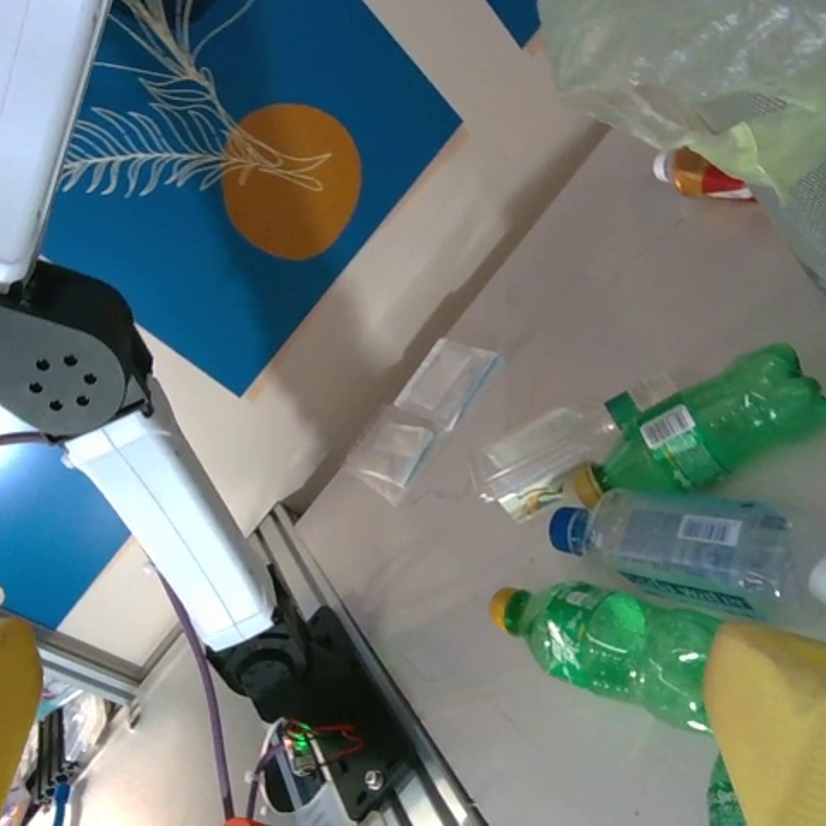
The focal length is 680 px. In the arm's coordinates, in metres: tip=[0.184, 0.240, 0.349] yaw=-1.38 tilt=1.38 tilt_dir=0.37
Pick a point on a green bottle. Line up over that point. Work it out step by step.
Green bottle: at (628, 649)
Where the gripper would land: right of the image
Error right in the image: about -0.067 m
Error up in the image: about 0.145 m
Image right, in the arm's axes = (cos(yaw), sin(yaw)) = (cos(-1.38), sin(-1.38)) = (0.190, -0.982)
Image up, in the arm's axes = (-sin(yaw), cos(yaw)) = (0.982, 0.190)
Move = error right * image right + error up * image up = -0.067 * (0.190, -0.982) + 0.145 * (0.982, 0.190) = (0.130, 0.093) m
New position = tip + move = (0.184, 0.240) + (0.130, 0.093) = (0.314, 0.333) m
Distance to move = sqrt(0.130^2 + 0.093^2) = 0.160 m
Lined up to begin with (within 0.02 m)? 0.160 >= 0.02, so no
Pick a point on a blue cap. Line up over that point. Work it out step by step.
Blue cap: at (570, 520)
Where the gripper would land: right of the image
Error right in the image: about -0.082 m
Error up in the image: about 0.250 m
Image right, in the arm's axes = (cos(yaw), sin(yaw)) = (cos(-1.38), sin(-1.38)) = (0.190, -0.982)
Image up, in the arm's axes = (-sin(yaw), cos(yaw)) = (0.982, 0.190)
Move = error right * image right + error up * image up = -0.082 * (0.190, -0.982) + 0.250 * (0.982, 0.190) = (0.230, 0.128) m
New position = tip + move = (0.184, 0.240) + (0.230, 0.128) = (0.414, 0.368) m
Distance to move = sqrt(0.230^2 + 0.128^2) = 0.263 m
Lined up to begin with (within 0.02 m)? 0.263 >= 0.02, so no
